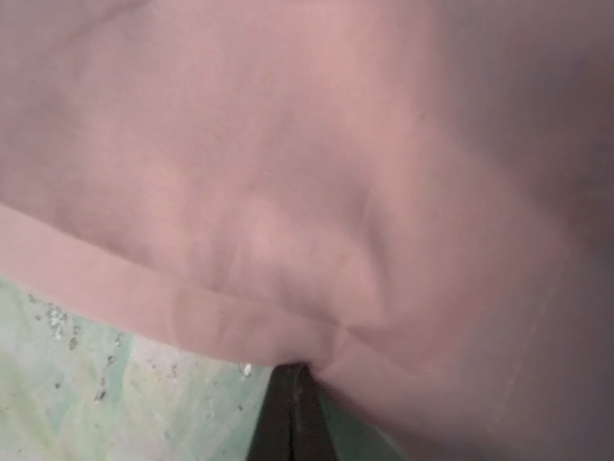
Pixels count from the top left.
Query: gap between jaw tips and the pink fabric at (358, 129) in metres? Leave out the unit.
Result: 0.07
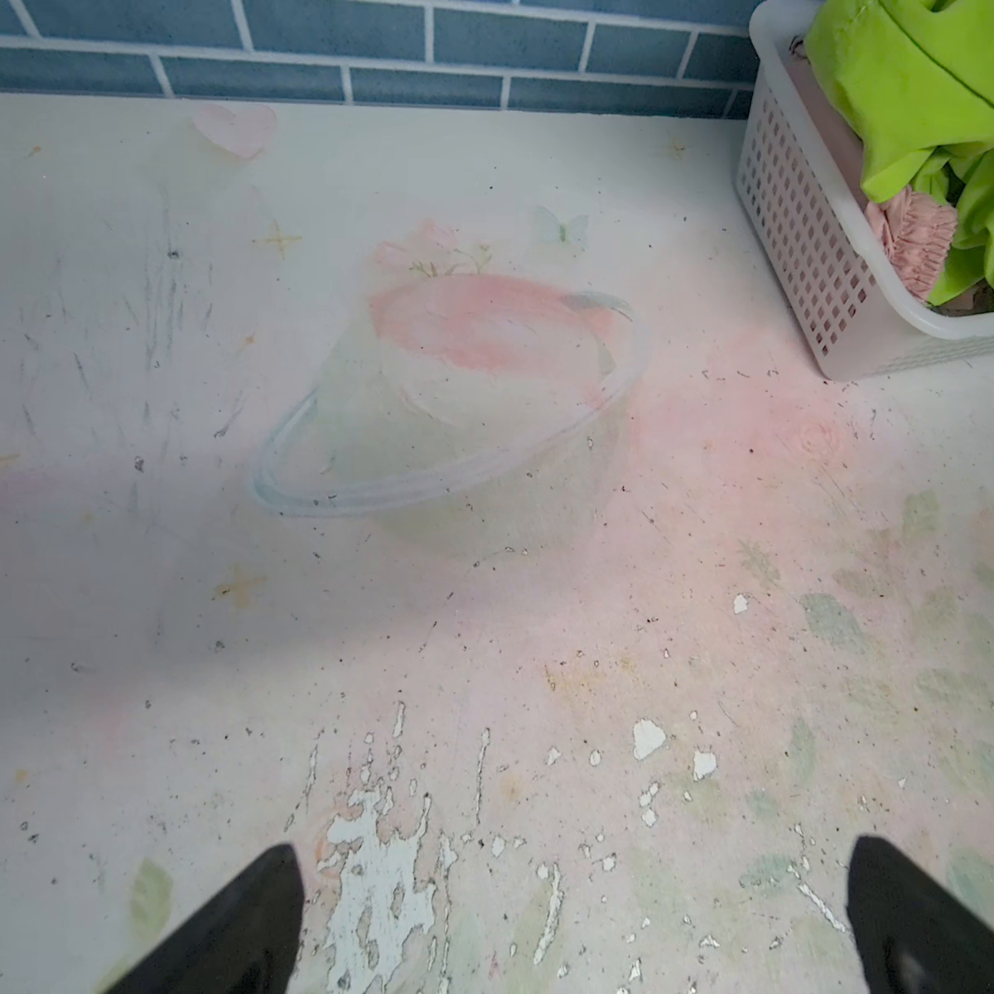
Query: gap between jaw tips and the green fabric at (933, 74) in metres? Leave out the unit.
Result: 0.38
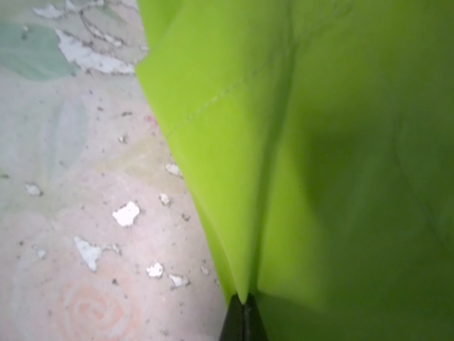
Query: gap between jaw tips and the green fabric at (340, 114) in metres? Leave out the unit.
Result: 0.09
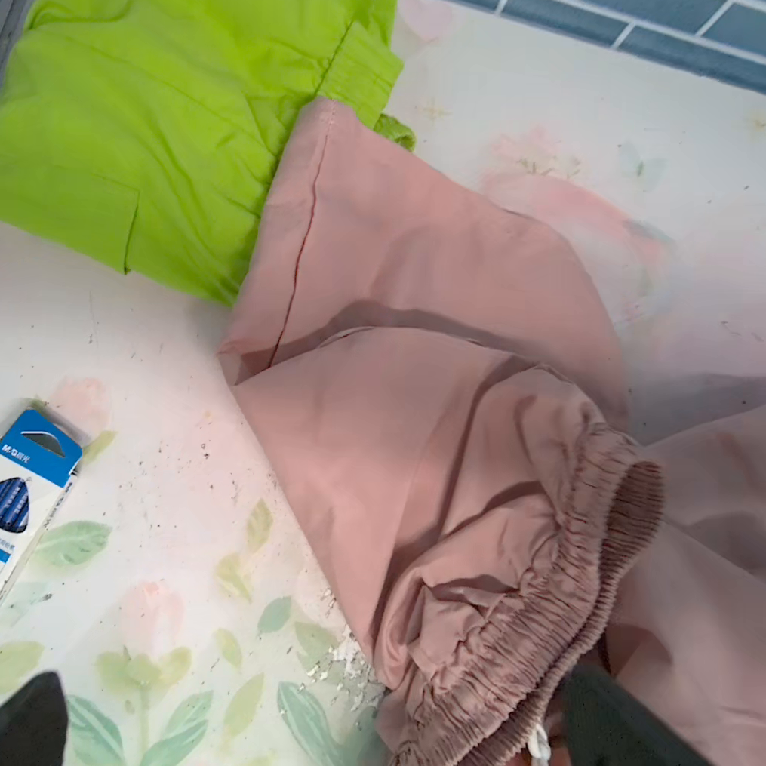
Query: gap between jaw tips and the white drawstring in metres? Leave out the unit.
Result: 0.22
